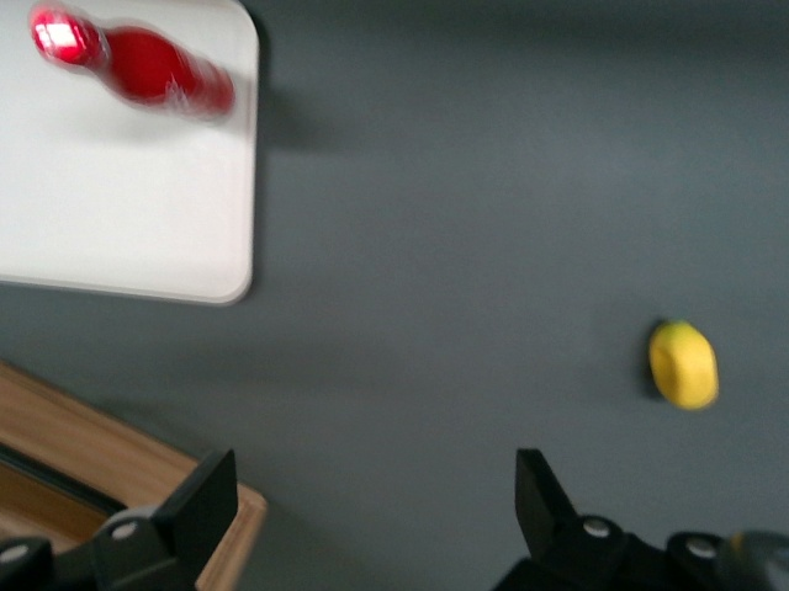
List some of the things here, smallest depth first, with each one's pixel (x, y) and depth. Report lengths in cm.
- red bottle: [141, 65], 29.8 cm
- yellow lemon: [683, 366], 41.6 cm
- white tray: [99, 191], 43.3 cm

